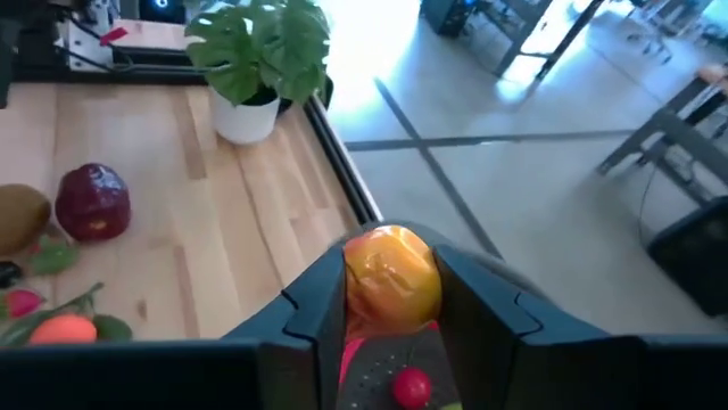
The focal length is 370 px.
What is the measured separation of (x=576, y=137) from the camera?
110.58 inches

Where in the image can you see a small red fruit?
(410, 388)

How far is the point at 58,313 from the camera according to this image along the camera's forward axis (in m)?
0.341

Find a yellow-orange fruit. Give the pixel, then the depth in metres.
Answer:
(389,277), 0.091 metres

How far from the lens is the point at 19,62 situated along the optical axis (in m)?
0.484

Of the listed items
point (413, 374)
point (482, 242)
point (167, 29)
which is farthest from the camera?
point (482, 242)

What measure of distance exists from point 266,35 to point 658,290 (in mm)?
2400

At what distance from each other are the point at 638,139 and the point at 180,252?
2789mm

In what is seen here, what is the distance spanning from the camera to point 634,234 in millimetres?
2231

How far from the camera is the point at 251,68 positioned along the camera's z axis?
407 mm

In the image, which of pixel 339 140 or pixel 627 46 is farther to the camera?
pixel 627 46

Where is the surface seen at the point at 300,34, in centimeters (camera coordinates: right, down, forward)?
(-6.8, -18.7, 40.9)

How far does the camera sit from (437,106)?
8.069ft

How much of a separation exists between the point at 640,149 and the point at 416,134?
5.144ft

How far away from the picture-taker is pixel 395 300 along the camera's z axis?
91mm

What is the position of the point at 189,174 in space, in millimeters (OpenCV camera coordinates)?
(-229, -39, 490)

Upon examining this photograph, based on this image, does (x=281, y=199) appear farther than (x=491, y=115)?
No

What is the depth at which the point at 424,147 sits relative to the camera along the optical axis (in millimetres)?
2127

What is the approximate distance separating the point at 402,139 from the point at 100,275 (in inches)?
73.08
